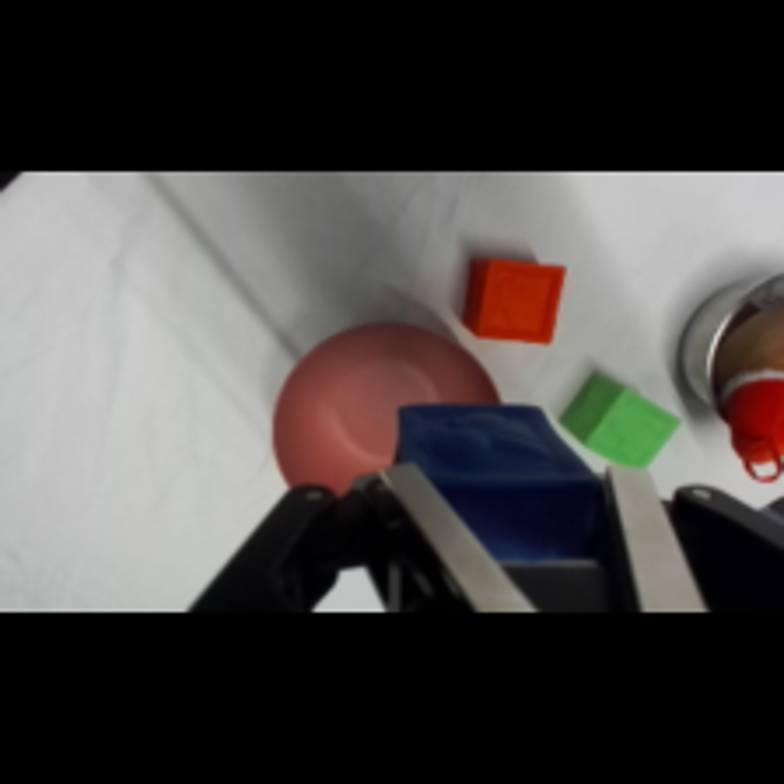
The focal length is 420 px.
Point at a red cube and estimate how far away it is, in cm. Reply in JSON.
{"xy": [516, 299], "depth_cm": 29.7}
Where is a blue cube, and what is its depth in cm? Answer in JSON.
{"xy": [498, 484], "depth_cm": 11.9}
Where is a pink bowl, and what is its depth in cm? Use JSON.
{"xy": [358, 407], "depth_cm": 36.3}
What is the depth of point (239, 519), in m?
0.39
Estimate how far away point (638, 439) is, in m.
0.33
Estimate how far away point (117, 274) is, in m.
0.33
